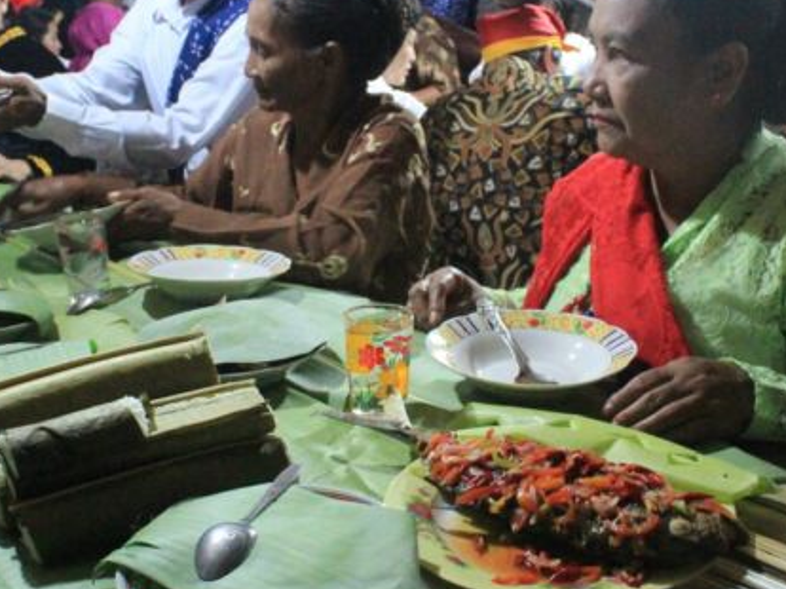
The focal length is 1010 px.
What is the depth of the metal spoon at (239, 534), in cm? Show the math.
Opposite edges: (193, 562), (300, 478)
Physical size across the line of sight ≈ 14.1 cm
Apparent size = √((300 − 193)² + (562 − 478)²) = 136 px
Depth = focal length × physical size ÷ apparent size = 1010 × 14.1 ÷ 136 = 104.7 cm
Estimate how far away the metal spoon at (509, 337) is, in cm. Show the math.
Opposite edges: (478, 298), (535, 383)
Physical size across the line of sight ≈ 17.4 cm
Apparent size = √((535 − 478)² + (383 − 298)²) = 102 px
Depth = focal length × physical size ÷ apparent size = 1010 × 17.4 ÷ 102 = 172.3 cm
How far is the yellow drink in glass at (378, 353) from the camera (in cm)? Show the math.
Opposite edges: (378, 305), (378, 413)
Physical size across the line of sight ≈ 16.5 cm
Apparent size = 413 − 305 = 108 px
Depth = focal length × physical size ÷ apparent size = 1010 × 16.5 ÷ 108 = 154.3 cm
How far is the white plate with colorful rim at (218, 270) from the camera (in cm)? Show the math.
Opposite edges: (127, 267), (291, 267)
Physical size across the line of sight ≈ 35.7 cm
Apparent size = 291 − 127 = 164 px
Depth = focal length × physical size ÷ apparent size = 1010 × 35.7 ÷ 164 = 219.9 cm
